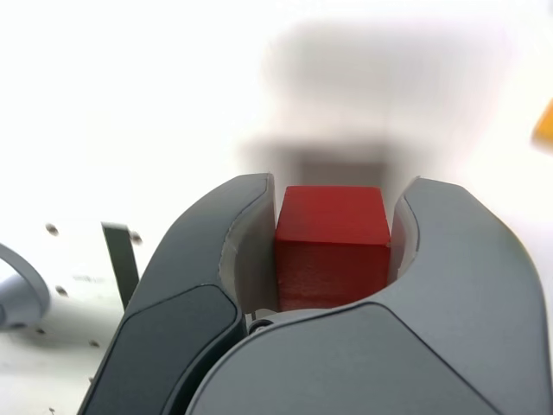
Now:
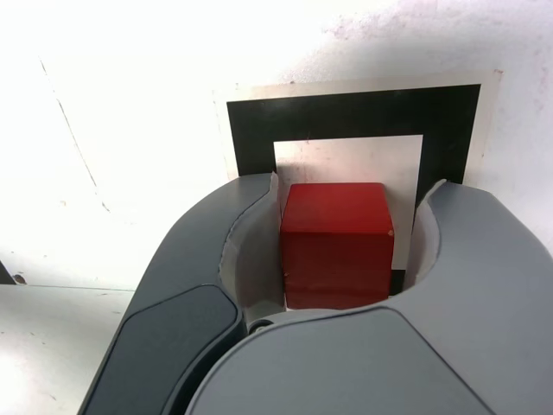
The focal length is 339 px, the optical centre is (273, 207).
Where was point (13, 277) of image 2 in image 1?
hidden
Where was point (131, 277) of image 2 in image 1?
hidden
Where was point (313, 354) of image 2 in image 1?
on the gripper
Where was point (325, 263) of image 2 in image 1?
moved
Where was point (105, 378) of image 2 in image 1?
on the gripper
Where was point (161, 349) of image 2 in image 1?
on the gripper
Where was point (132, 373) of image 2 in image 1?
on the gripper
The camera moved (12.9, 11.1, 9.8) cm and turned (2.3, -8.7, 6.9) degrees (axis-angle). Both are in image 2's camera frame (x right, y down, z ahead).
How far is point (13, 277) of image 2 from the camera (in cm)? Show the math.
In image 1: hidden, so can't triangulate
Depth by eye: about 22.2 cm
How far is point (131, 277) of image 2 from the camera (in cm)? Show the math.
In image 1: hidden, so can't triangulate
Depth by eye: about 20.4 cm
